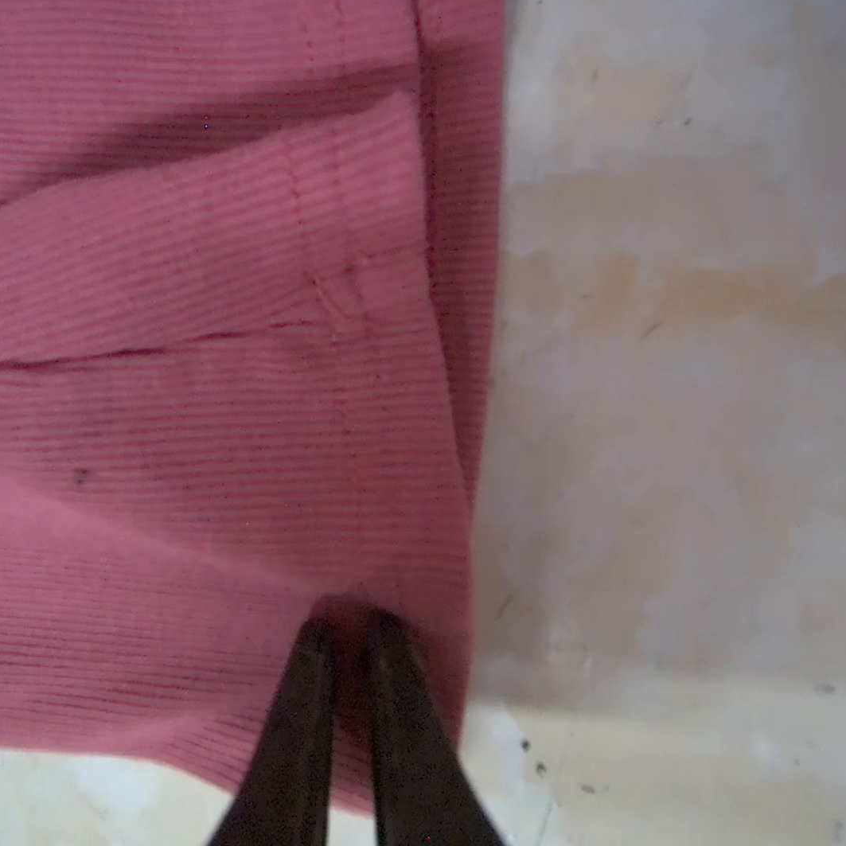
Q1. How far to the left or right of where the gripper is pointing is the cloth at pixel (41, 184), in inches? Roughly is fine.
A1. 2 inches to the left

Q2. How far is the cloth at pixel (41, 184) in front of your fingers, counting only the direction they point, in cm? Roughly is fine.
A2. 3 centimetres

